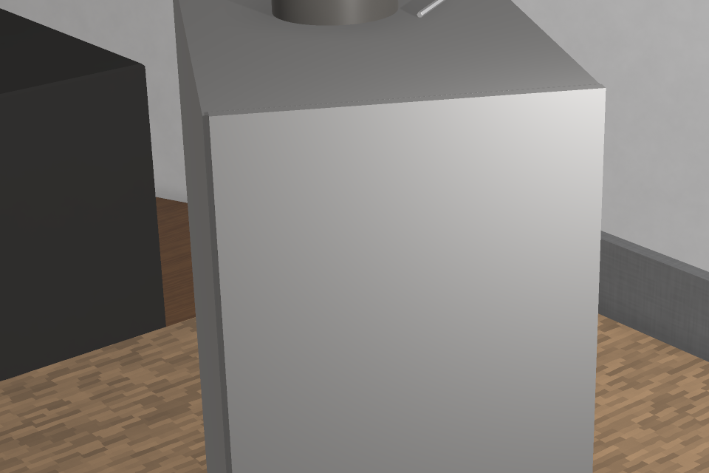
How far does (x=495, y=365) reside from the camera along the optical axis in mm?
966

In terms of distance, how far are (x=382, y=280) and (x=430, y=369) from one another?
6.9 cm

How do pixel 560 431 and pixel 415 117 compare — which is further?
pixel 560 431

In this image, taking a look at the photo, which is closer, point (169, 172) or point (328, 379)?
point (328, 379)

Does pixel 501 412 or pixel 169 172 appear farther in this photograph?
pixel 169 172

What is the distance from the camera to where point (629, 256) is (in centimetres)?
189.0

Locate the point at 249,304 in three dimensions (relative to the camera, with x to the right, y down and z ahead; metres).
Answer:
(-0.062, 0.041, 0.925)

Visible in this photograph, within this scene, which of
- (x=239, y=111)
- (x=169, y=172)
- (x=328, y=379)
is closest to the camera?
(x=239, y=111)

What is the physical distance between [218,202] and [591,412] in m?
0.280

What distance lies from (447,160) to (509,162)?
38mm

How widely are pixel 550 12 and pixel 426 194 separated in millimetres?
2562

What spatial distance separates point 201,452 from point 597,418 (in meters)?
0.436

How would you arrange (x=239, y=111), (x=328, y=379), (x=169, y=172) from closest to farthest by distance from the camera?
(x=239, y=111) < (x=328, y=379) < (x=169, y=172)

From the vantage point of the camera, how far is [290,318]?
0.933 m

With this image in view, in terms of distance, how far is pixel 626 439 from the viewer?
5.467 ft

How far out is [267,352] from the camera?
939mm

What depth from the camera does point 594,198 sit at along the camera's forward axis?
36.77 inches

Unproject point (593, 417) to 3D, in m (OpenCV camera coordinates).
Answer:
(0.152, 0.115, 0.990)

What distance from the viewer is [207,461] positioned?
1445mm

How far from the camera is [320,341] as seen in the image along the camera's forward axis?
0.941m

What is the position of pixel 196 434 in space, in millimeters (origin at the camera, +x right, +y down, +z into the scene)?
(-173, 217, 1701)

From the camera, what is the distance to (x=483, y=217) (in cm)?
92.7

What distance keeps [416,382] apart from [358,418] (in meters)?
0.043
